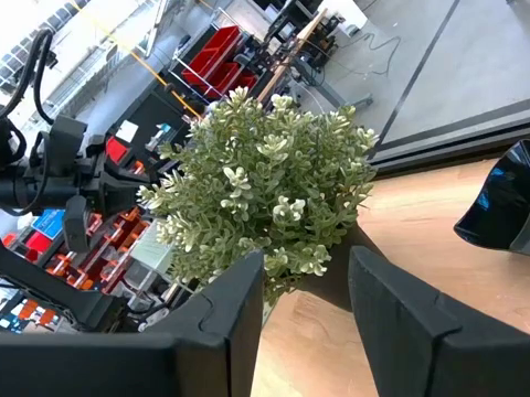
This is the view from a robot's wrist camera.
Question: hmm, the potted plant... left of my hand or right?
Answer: Left

